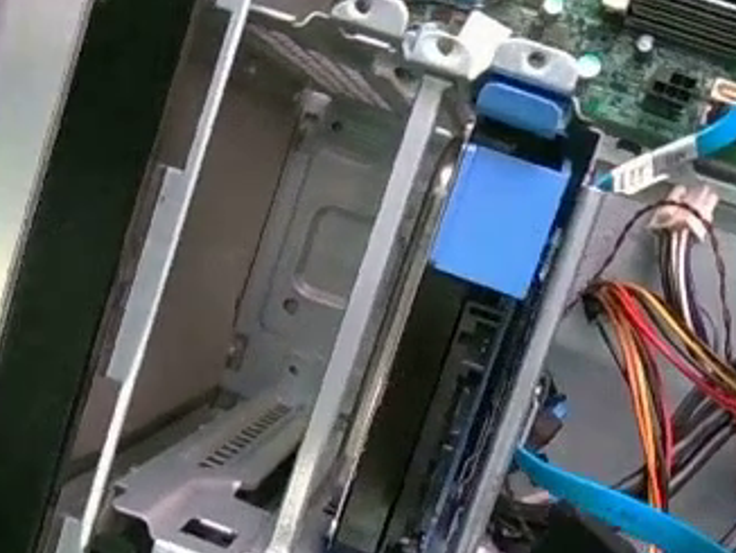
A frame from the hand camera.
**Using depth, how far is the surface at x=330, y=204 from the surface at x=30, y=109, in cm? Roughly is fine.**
13 centimetres.

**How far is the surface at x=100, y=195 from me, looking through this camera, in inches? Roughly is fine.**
7 inches.

